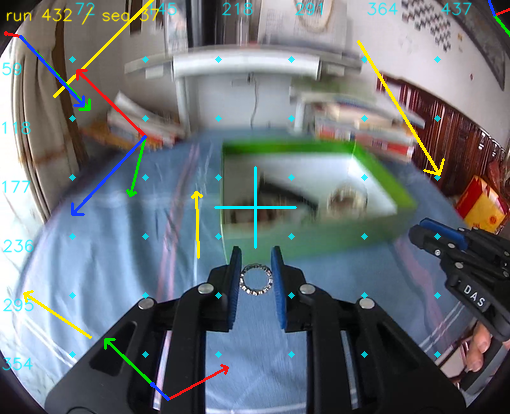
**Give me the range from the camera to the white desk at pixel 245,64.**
26.3 cm

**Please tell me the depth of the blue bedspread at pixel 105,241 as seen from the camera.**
25.1 cm

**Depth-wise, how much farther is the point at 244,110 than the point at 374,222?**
38.2 cm

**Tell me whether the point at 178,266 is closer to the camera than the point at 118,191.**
yes

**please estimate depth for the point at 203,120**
59.6 cm

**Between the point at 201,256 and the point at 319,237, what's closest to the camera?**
the point at 319,237

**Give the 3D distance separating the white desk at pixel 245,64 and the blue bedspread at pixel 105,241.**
37.3 cm

